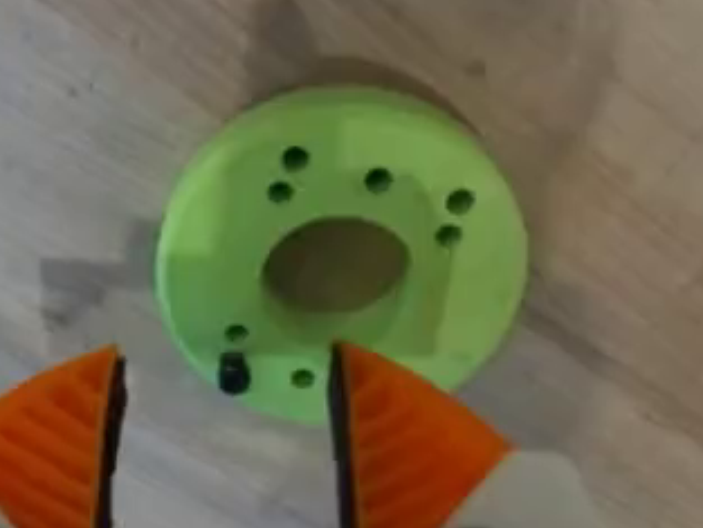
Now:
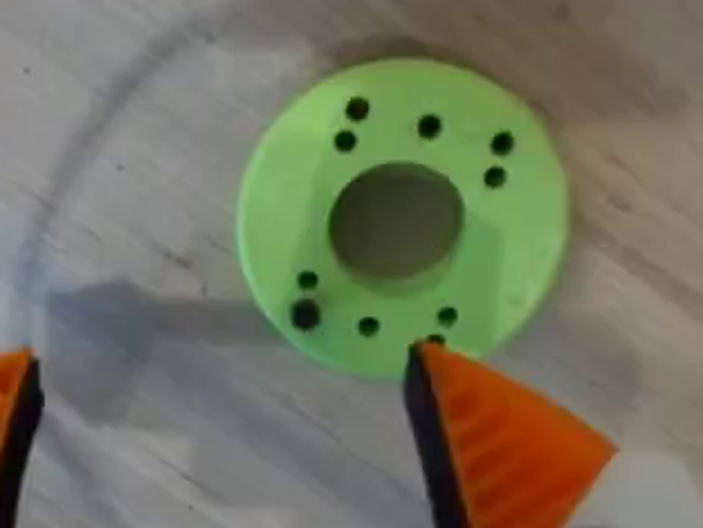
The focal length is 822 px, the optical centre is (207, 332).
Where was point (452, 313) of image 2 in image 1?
hidden
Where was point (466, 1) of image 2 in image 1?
[366, 56]
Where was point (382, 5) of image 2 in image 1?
[270, 58]
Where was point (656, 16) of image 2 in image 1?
[580, 78]
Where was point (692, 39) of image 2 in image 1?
[618, 103]
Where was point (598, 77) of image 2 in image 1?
[512, 141]
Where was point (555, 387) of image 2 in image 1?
hidden
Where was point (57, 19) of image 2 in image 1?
out of view
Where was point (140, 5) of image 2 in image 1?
out of view
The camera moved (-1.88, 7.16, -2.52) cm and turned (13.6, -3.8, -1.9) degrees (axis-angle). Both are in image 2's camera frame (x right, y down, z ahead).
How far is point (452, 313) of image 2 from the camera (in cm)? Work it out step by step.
In image 1: hidden, so can't triangulate
Estimated depth ≈ 23.1 cm
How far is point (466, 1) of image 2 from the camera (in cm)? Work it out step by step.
In image 1: (366, 56)
Lens distortion: small
Corrected for the turn = (366, 56) rotated by (-13.6, 3.8, 1.9) degrees = (420, 264)
Parallax in y = 264 − 1 = 263 px
Pixels from centre = 264 − 332 = -68 px
Depth = (focal length × move down − pixels from centre × move ahead) ÷ parallax = (822 × 7.16 − (-68) × (-2.52)) ÷ 263 = (5885.52 − 171.36) ÷ 263 = 5714.16 ÷ 263 = 21.7 cm
